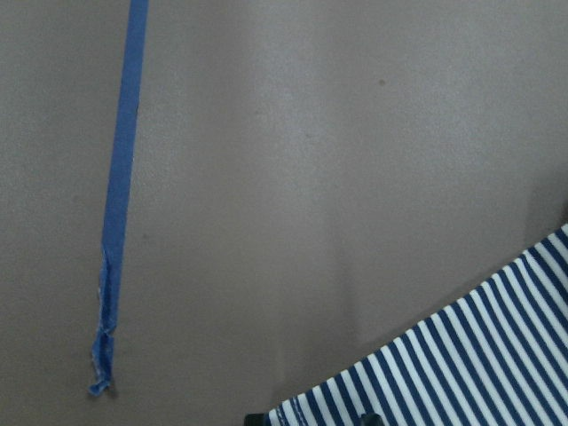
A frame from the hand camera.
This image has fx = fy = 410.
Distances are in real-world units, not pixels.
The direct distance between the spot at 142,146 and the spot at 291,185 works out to 71 mm.
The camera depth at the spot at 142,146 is 191 mm.
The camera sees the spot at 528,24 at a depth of 209 mm.
